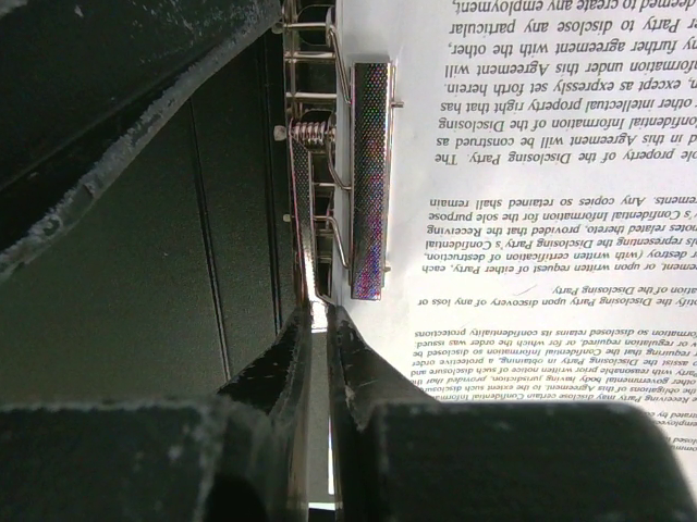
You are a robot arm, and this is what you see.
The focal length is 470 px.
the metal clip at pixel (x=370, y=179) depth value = 12.7 centimeters
